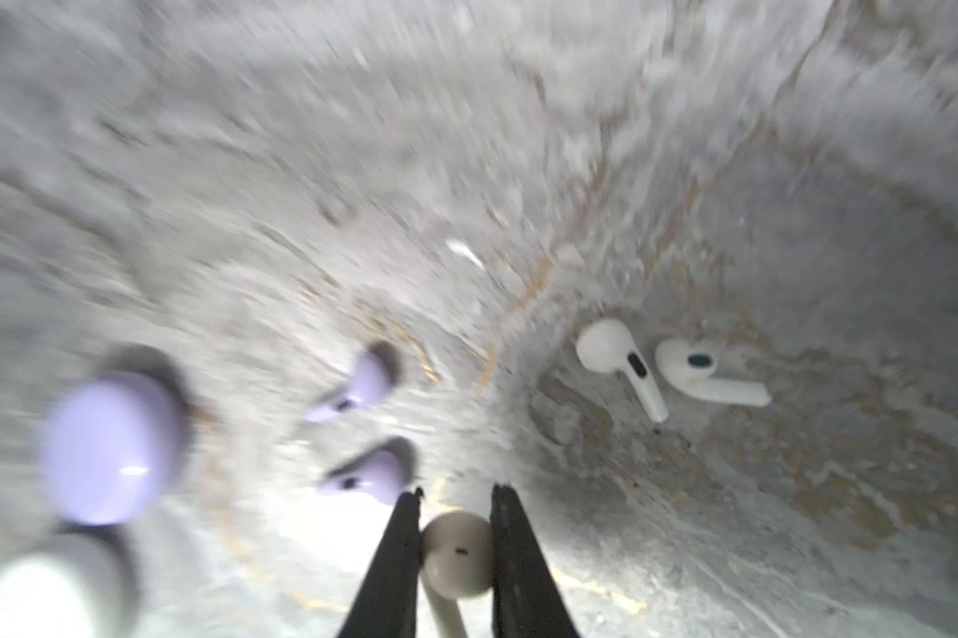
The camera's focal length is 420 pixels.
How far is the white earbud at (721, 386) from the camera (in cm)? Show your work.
Real size ≈ 3.2 cm
Edges: (657, 350), (756, 406)
Apparent size = √((756 - 657)² + (406 - 350)²) = 114 px
Depth = focal length · real size / apparent size = 420 · 3.2 / 114 = 11.8 cm
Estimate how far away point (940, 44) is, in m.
0.121
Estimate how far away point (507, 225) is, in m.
0.143
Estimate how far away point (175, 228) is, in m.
0.170
